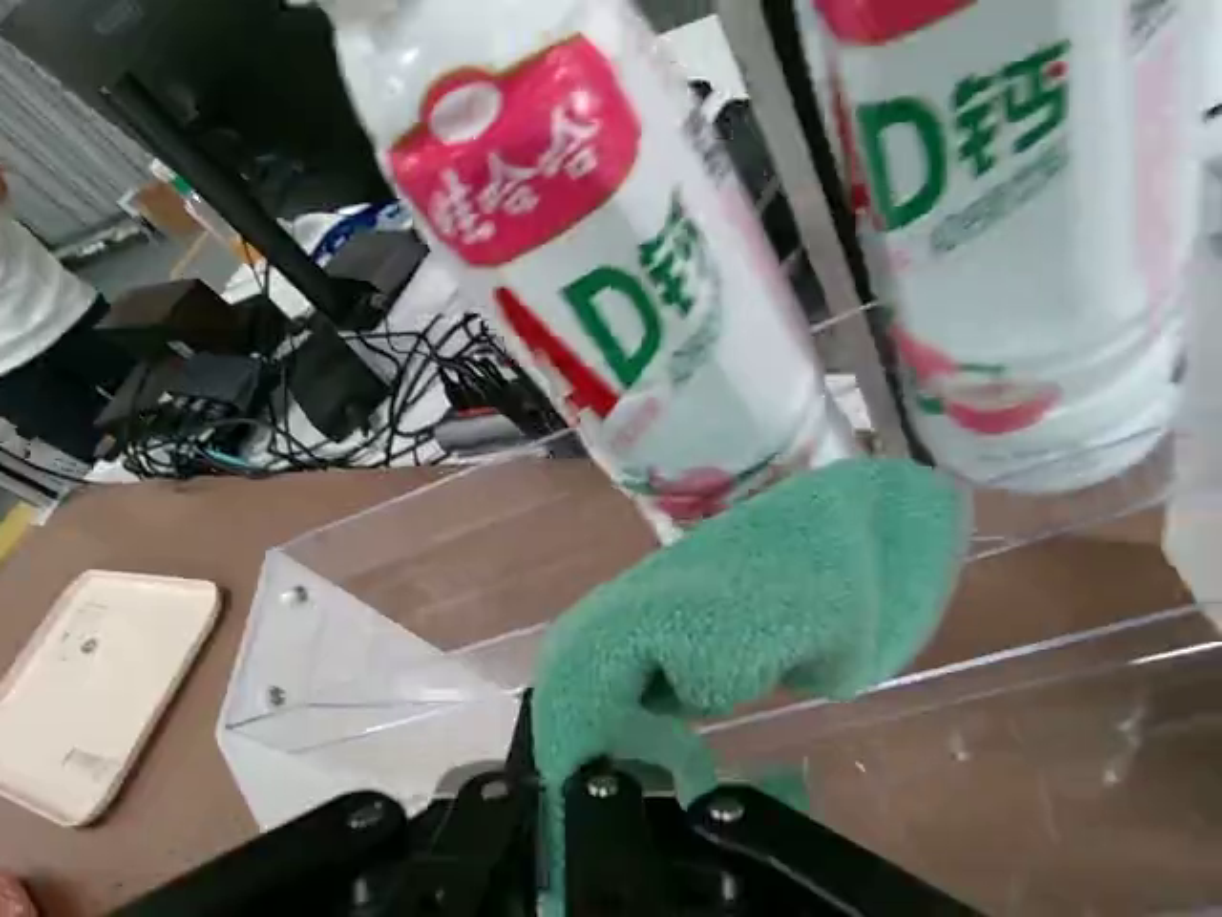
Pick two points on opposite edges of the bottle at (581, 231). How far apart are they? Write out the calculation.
Real span ≈ 5.8 cm
Opposite edges: (473, 294), (723, 151)
Span in pixels = √((723 − 473)² + (294 − 151)²) = 288 px
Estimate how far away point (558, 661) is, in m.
0.133
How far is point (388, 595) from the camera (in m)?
0.321
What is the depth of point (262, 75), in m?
0.731
